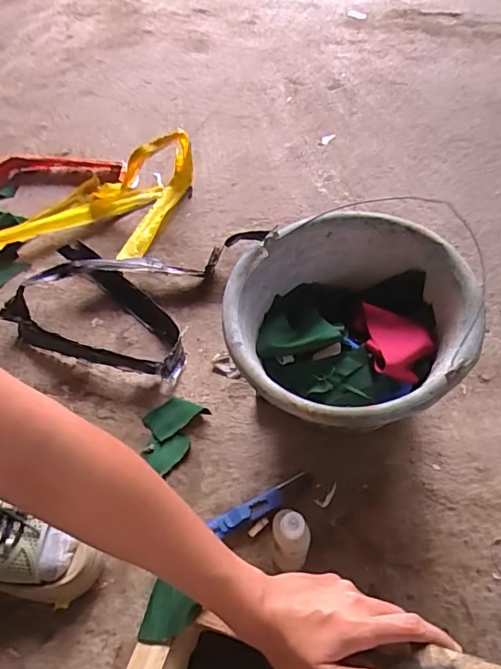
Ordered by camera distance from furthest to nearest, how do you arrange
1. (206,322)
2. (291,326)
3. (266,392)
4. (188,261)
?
(188,261)
(206,322)
(291,326)
(266,392)

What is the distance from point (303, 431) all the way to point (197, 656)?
0.790ft

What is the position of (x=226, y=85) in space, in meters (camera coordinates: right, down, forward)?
(-0.051, -0.533, 1.036)

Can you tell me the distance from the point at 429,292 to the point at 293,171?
418mm

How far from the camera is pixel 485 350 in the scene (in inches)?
23.31

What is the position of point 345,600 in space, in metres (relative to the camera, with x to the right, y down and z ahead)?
(0.069, 0.193, 0.349)

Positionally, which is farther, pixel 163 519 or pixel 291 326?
pixel 291 326

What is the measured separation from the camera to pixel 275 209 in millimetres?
790

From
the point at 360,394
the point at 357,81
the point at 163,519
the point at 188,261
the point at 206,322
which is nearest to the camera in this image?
the point at 163,519

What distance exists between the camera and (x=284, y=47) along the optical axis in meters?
1.11

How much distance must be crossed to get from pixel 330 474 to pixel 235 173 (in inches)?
22.01

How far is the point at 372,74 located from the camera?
101.2cm

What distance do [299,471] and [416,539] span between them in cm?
13.7

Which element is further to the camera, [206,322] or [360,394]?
[206,322]

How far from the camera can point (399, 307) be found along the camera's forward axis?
561 millimetres

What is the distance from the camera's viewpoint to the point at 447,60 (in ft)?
3.36

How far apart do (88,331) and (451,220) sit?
1.840 ft

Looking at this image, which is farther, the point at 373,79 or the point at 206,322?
the point at 373,79

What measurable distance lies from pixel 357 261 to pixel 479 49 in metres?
0.84

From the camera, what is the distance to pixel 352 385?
0.48 metres

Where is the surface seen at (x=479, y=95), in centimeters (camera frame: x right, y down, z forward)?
(45.9, -47.8, 93.9)

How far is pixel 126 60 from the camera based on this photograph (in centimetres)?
114.7

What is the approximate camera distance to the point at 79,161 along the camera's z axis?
0.90 meters
